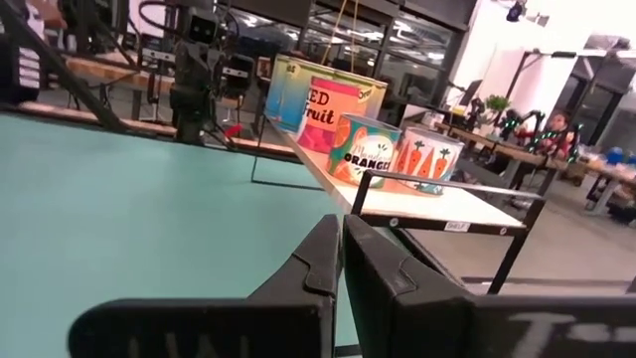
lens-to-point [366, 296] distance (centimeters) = 8
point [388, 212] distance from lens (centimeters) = 28
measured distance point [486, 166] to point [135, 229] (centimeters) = 346
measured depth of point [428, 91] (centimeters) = 479
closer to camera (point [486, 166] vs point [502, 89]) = point [486, 166]
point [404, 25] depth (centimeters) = 459
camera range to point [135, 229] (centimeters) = 43
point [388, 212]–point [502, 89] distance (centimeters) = 514
